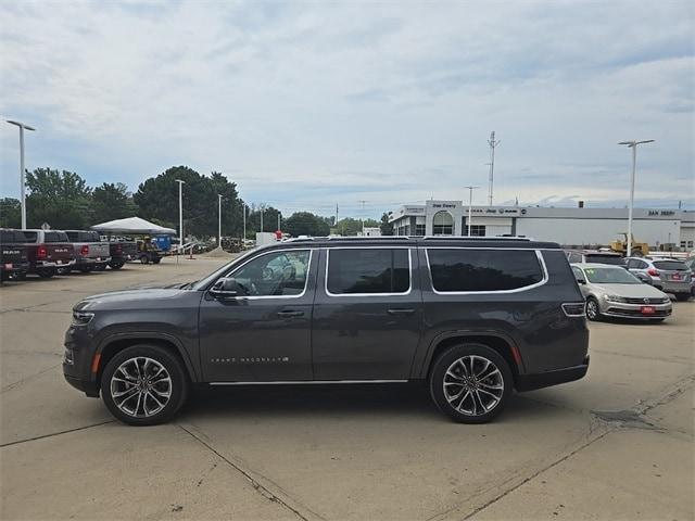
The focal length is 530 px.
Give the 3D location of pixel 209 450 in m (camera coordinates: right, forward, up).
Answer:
(-1.16, 4.43, -1.60)

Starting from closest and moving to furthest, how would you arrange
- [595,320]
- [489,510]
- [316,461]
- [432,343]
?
1. [489,510]
2. [316,461]
3. [432,343]
4. [595,320]

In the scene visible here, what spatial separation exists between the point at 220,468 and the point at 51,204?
76974mm

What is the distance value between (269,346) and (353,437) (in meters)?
1.14

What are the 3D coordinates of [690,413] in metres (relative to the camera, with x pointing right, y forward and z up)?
(3.66, 5.62, -1.63)

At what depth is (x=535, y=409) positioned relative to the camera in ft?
18.5

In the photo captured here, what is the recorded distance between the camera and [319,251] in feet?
17.3

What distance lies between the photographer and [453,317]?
5074 millimetres

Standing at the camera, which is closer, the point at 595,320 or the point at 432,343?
the point at 432,343

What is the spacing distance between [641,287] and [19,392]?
1299 cm

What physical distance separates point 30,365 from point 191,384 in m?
3.88

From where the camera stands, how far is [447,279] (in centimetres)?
525

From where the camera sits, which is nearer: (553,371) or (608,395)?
(553,371)

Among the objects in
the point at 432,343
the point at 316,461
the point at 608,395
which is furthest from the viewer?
the point at 608,395

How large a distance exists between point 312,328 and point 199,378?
1182mm

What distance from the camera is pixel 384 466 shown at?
13.7 feet

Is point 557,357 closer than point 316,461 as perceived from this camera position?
No

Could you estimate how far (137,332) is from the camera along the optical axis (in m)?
4.95

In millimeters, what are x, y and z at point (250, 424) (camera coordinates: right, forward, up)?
(-929, 5039, -1573)

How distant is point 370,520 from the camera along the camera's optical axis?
11.1 ft

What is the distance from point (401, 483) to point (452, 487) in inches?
14.5

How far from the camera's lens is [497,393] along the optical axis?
511 cm

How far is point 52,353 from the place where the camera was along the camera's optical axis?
8305mm
